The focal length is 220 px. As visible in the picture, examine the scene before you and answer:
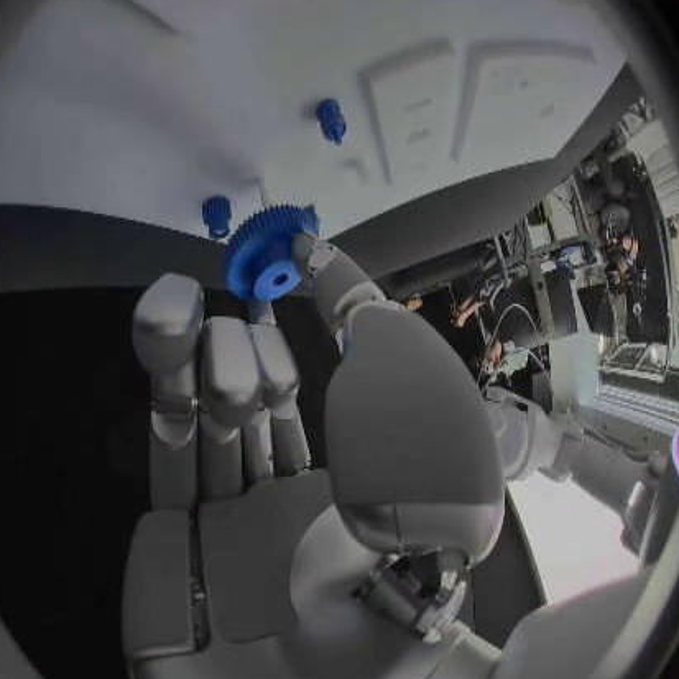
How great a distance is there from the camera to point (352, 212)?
23.2 centimetres

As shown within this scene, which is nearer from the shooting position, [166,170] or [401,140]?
[166,170]

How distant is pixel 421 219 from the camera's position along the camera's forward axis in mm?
315

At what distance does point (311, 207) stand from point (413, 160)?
9.6 centimetres

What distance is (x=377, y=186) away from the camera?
19.4 centimetres

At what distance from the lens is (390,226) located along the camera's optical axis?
1.033ft

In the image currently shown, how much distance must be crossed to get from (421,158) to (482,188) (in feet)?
0.509

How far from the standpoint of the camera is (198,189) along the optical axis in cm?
11.7

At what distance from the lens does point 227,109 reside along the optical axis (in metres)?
0.078

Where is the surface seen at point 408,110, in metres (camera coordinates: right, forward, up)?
(0.046, 0.108, 0.112)

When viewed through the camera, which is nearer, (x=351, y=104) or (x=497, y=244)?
(x=351, y=104)

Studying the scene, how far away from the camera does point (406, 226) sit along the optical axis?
0.331m

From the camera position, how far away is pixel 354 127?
0.388 feet

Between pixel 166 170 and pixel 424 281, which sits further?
pixel 424 281

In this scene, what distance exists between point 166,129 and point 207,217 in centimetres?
6.7

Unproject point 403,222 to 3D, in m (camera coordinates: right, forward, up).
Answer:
(0.100, 0.315, 0.141)

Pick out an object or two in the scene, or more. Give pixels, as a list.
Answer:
- gear (267, 252)

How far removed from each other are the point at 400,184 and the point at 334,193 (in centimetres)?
6.8
